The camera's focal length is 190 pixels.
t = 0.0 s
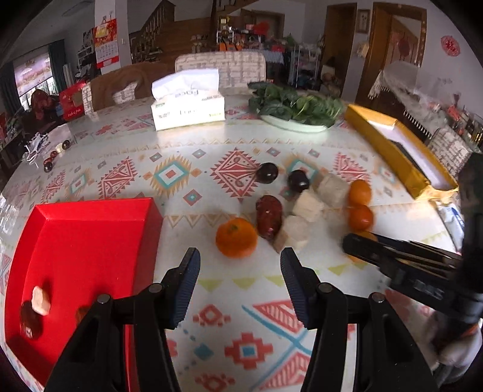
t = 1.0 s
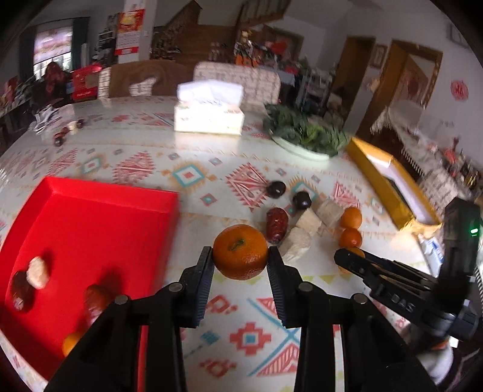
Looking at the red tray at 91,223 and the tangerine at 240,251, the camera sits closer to the tangerine.
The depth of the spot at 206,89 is 326 mm.
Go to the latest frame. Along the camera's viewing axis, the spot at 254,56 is 2125 mm out.
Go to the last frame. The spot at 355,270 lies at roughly 145 mm from the camera.
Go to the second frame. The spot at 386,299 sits 92 mm from the camera.
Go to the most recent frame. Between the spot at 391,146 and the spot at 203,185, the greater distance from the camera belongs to the spot at 391,146.
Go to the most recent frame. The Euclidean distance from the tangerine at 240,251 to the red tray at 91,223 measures 194 mm.
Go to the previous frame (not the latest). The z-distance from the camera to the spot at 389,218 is 200 mm.
